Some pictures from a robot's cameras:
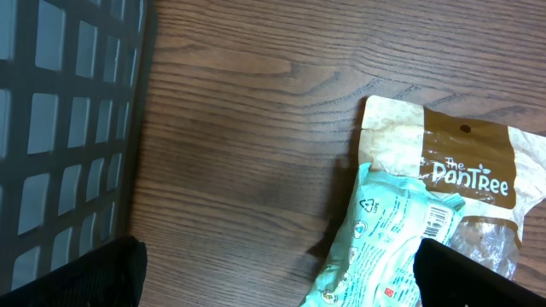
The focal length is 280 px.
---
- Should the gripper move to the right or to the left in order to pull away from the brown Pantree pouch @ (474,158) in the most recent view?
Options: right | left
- left
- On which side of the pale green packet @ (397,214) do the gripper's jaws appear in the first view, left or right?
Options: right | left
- left
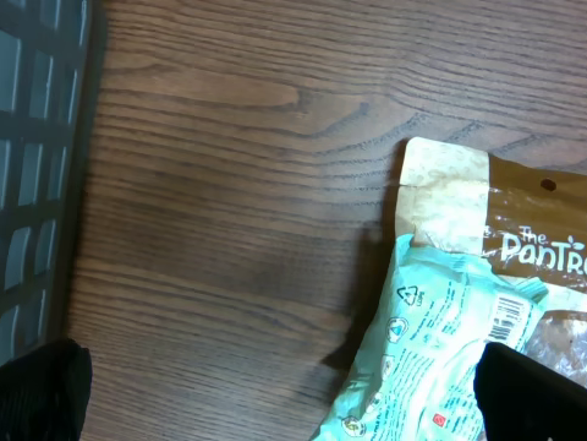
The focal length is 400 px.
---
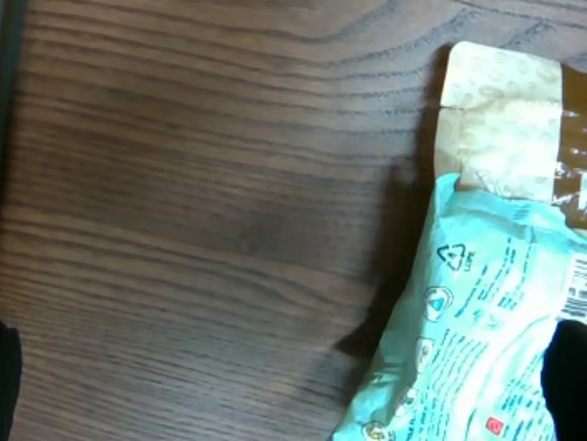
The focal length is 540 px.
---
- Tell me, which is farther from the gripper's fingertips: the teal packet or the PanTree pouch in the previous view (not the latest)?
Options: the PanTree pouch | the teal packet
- the PanTree pouch
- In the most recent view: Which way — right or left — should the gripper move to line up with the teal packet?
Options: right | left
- right
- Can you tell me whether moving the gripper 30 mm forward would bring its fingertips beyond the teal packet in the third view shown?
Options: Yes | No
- No
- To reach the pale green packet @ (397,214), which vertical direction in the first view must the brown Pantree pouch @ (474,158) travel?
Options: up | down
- down
